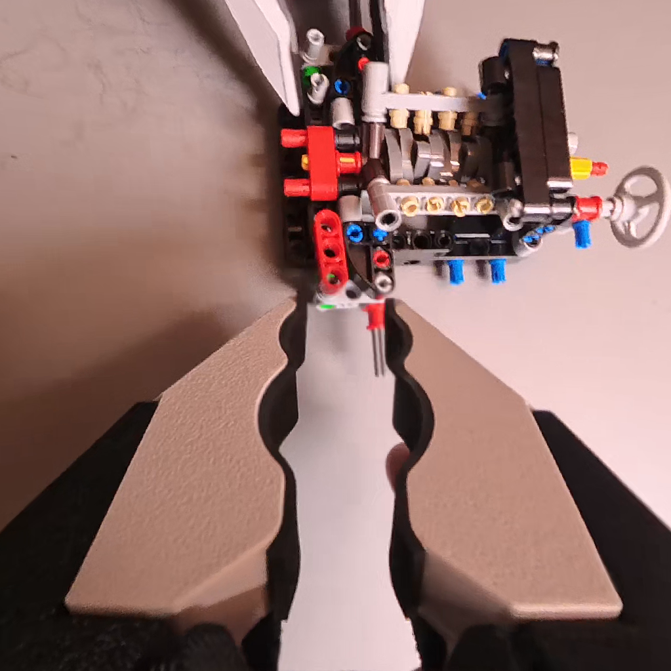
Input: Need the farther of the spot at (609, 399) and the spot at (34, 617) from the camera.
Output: the spot at (609, 399)
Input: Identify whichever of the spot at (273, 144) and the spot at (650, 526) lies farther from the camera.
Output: the spot at (273, 144)
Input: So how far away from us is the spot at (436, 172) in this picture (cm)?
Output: roughly 16.5cm
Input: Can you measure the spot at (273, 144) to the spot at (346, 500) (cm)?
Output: roughly 12.7cm
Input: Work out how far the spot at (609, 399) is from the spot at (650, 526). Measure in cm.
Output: roughly 13.8cm
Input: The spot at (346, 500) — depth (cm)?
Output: roughly 17.8cm
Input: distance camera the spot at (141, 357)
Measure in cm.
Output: roughly 17.6cm
